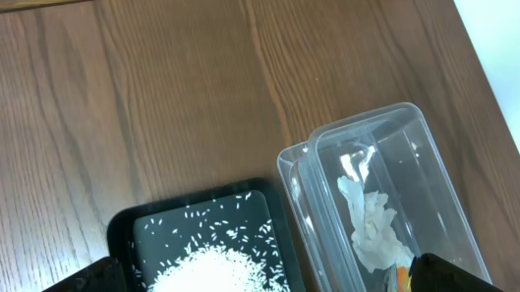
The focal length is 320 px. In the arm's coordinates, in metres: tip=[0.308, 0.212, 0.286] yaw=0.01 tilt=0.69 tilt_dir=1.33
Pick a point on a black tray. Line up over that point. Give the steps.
Black tray: at (140, 253)
Spot straight below the gripper: (211, 239)
Error right in the image: about -0.079 m
Error up in the image: about -0.016 m
Image right, in the arm's axes = (cos(yaw), sin(yaw)) = (cos(0.01), sin(0.01)) = (1.000, 0.010)
Image up, in the arm's axes = (-sin(yaw), cos(yaw)) = (-0.010, 1.000)
Move = error right * image right + error up * image up = -0.079 * (1.000, 0.010) + (-0.016) * (-0.010, 1.000) = (-0.079, -0.017) m
Goal = tip + move = (0.308, 0.212) + (-0.079, -0.017) = (0.229, 0.195) m
Distance to move = sqrt((-0.079)^2 + (-0.017)^2) = 0.081 m
Lined up before the move (within 0.02 m)? 0.081 >= 0.02, so no
